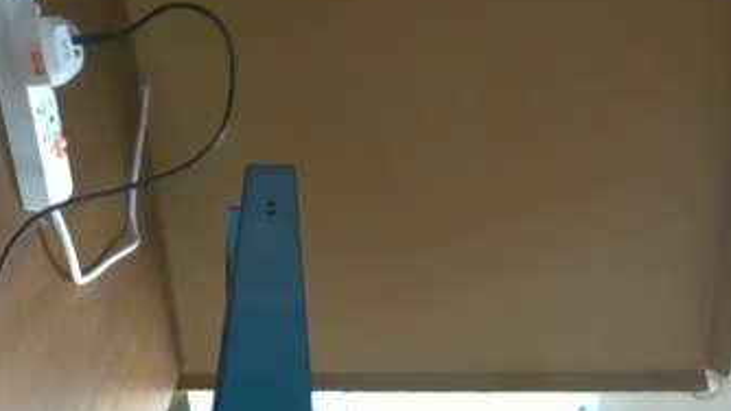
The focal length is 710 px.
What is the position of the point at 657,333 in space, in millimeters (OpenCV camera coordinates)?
(403, 180, 1033)

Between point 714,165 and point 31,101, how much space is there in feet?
2.66

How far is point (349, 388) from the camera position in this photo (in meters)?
1.06

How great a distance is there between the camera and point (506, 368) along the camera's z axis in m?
1.05

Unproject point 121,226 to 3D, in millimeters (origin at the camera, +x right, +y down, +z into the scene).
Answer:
(-283, 24, 798)

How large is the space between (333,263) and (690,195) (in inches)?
18.40

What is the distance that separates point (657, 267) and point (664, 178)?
12.6cm

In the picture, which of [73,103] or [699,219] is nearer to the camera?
[73,103]

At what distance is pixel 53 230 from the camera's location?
0.61m

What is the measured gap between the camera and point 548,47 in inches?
35.48

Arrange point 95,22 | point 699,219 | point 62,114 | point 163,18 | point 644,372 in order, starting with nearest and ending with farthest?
point 62,114, point 95,22, point 163,18, point 699,219, point 644,372

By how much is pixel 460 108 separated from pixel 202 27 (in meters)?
0.34

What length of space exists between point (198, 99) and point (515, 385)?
611 mm

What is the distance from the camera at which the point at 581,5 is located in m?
0.89

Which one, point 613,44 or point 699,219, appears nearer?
point 613,44

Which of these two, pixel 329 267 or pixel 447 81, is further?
pixel 329 267

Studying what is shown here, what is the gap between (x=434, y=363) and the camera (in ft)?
3.44

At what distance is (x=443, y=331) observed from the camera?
1030 mm

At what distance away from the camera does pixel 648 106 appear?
925 millimetres

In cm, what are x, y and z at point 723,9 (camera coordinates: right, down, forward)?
(41.0, -22.5, 89.3)

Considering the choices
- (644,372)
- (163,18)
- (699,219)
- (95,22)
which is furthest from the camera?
(644,372)

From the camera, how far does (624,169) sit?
0.95 meters

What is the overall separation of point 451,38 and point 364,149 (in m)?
0.17
